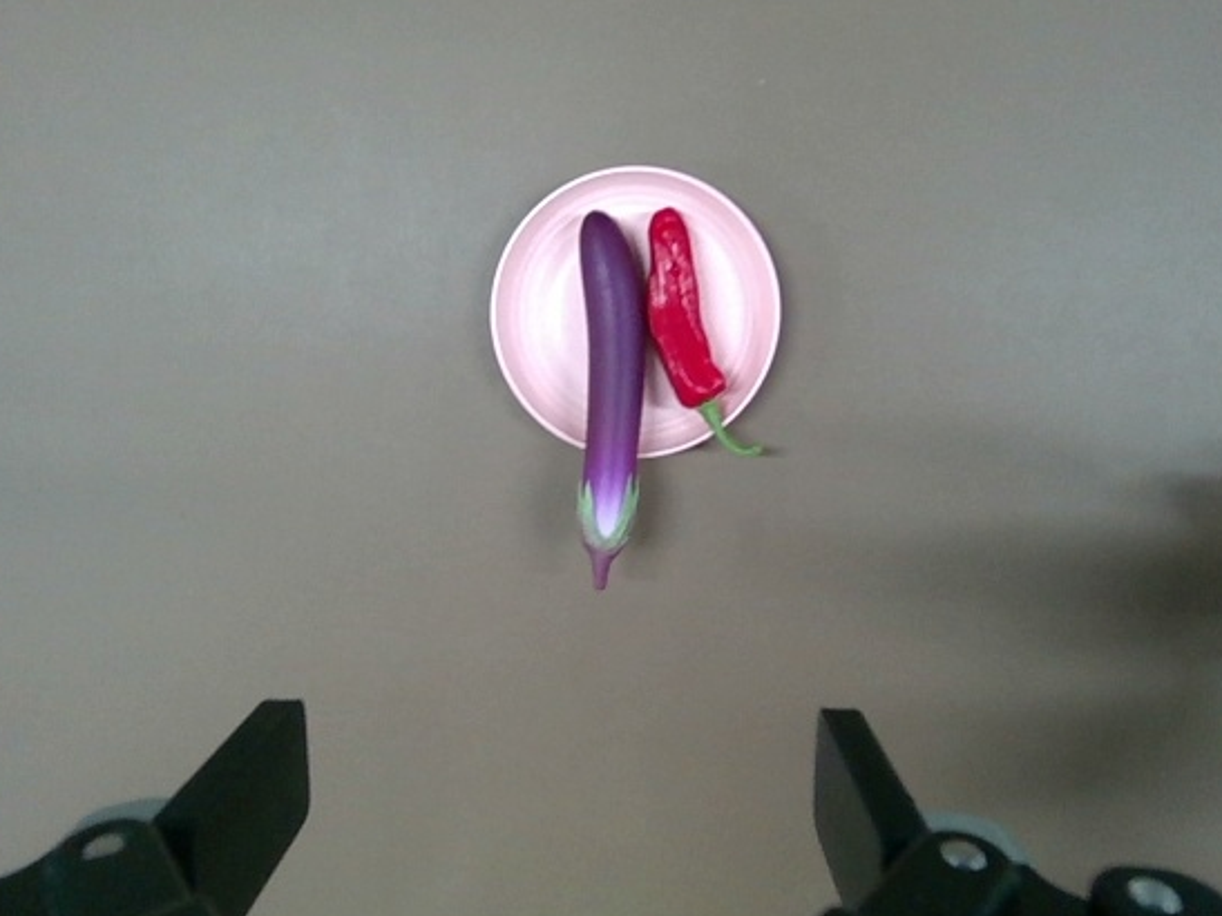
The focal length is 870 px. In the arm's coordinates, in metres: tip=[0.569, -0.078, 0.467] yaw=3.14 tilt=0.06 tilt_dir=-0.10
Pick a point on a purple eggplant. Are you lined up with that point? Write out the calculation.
Purple eggplant: pixel (613, 278)
Where the gripper would land: (640, 463)
Error right in the picture ≈ -0.013 m
Error up in the picture ≈ 0.130 m
Picture right, in the arm's axes = (cos(yaw), sin(yaw)) = (cos(3.14), sin(3.14)) = (-1.000, 0.002)
Picture up, in the arm's axes = (-sin(yaw), cos(yaw)) = (-0.002, -1.000)
Move = error right * picture right + error up * picture up = -0.013 * (-1.000, 0.002) + 0.130 * (-0.002, -1.000) = (0.013, -0.130) m
New position = tip + move = (0.569, -0.078) + (0.013, -0.130) = (0.582, -0.208) m
Distance to move = sqrt(0.013^2 + (-0.130)^2) = 0.131 m
Lined up (within 0.02 m)? 0.131 >= 0.02, so no
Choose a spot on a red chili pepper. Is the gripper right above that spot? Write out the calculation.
Red chili pepper: pixel (678, 327)
Where the gripper would land: (640, 463)
Error right in the picture ≈ 0.029 m
Error up in the picture ≈ 0.097 m
Picture right, in the arm's axes = (cos(yaw), sin(yaw)) = (cos(3.14), sin(3.14)) = (-1.000, 0.002)
Picture up, in the arm's axes = (-sin(yaw), cos(yaw)) = (-0.002, -1.000)
Move = error right * picture right + error up * picture up = 0.029 * (-1.000, 0.002) + 0.097 * (-0.002, -1.000) = (-0.029, -0.097) m
New position = tip + move = (0.569, -0.078) + (-0.029, -0.097) = (0.540, -0.175) m
Distance to move = sqrt((-0.029)^2 + (-0.097)^2) = 0.101 m
Lined up (within 0.02 m)? 0.101 >= 0.02, so no
